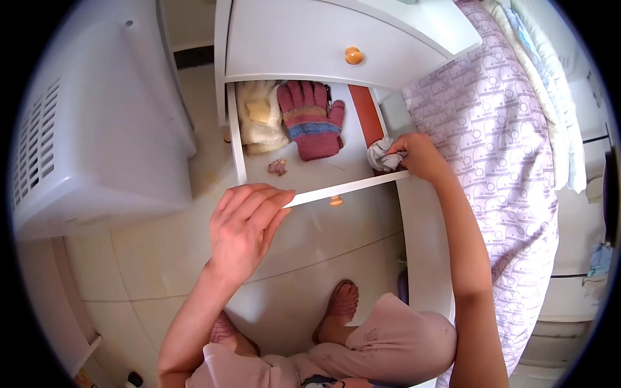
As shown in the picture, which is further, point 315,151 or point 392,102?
point 392,102

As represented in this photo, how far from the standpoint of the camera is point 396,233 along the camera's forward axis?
0.631m

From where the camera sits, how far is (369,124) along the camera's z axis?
1.314 ft

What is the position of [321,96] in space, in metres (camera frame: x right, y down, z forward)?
(0.010, -0.200, 0.364)

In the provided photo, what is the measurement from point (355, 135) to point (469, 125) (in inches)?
9.50

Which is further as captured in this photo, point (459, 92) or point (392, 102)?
point (392, 102)

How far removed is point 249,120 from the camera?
293mm

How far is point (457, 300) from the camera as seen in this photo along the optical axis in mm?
228

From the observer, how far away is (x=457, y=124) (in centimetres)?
24.1

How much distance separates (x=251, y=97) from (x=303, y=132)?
4.45 inches

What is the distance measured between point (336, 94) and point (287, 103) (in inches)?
5.70

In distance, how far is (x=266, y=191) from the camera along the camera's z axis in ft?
0.699

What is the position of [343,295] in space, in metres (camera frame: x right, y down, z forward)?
(0.076, 0.278, 0.502)

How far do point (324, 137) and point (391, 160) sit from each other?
0.124 meters

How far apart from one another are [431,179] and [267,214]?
0.239 m

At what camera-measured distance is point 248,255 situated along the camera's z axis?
0.185m

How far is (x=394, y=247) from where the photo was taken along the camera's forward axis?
24.57 inches

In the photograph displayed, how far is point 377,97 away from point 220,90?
0.304 meters

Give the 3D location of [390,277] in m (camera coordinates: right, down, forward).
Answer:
(0.256, 0.281, 0.613)

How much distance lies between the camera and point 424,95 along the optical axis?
0.299m

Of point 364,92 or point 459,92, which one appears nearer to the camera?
point 459,92
